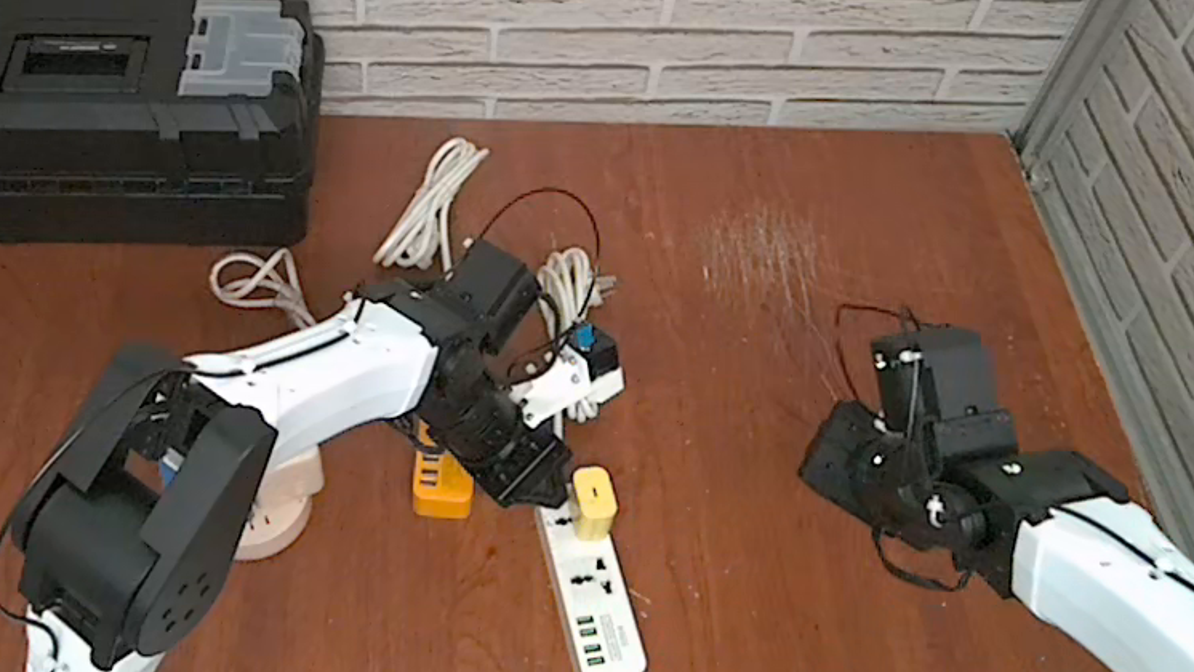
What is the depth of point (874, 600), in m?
0.92
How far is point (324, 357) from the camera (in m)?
0.64
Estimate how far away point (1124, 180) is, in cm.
112.7
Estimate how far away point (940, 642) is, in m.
0.90
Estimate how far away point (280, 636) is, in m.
0.90
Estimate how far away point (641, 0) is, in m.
1.16
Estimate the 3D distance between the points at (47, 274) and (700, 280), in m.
0.63
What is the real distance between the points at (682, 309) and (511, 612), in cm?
34.4
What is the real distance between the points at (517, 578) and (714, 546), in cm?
16.4
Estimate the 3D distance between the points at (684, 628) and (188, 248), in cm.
56.6
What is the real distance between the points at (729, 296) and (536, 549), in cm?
32.4
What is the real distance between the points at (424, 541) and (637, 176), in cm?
46.1
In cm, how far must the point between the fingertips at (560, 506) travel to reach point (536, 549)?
4.2
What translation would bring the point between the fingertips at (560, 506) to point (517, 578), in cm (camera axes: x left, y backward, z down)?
3.4, -0.3, 5.9
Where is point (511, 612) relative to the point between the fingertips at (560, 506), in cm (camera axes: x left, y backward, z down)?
4.1, 1.9, 7.9
